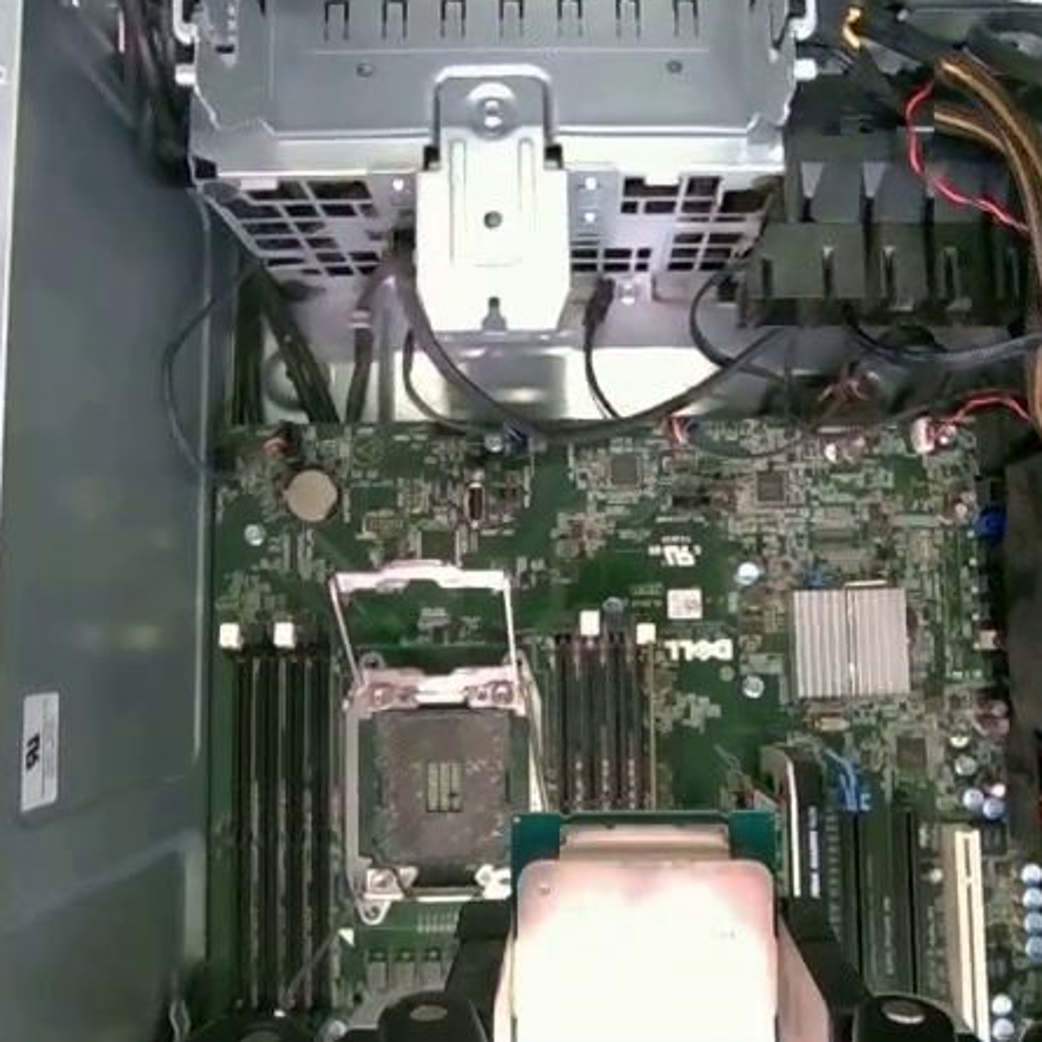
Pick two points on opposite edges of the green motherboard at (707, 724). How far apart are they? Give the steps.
Real size ≈ 30.6 cm
Opposite edges: (214, 718), (1005, 728)
Apparent size = sqrt((1005 - 214)^2 + (728 - 718)^2) = 791 px
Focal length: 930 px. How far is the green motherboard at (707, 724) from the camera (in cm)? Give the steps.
Distance = focal length * real size / apparent size = 930 * 30.6 / 791 = 36.0 cm
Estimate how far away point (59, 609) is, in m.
0.259
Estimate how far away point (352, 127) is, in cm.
29.6
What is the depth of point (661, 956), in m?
0.149
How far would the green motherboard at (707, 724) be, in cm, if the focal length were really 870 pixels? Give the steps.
Distance = focal length * real size / apparent size = 870 * 30.6 / 791 = 33.7 cm
